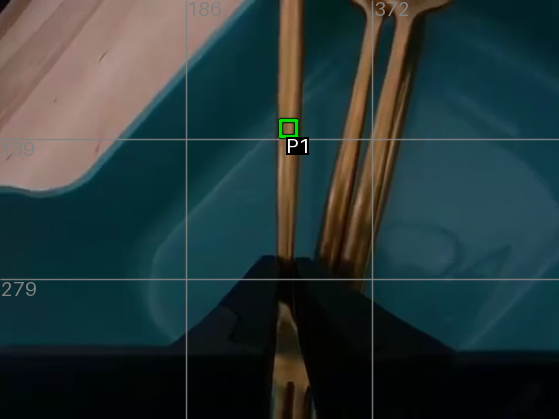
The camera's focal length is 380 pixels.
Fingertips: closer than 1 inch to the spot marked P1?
No.

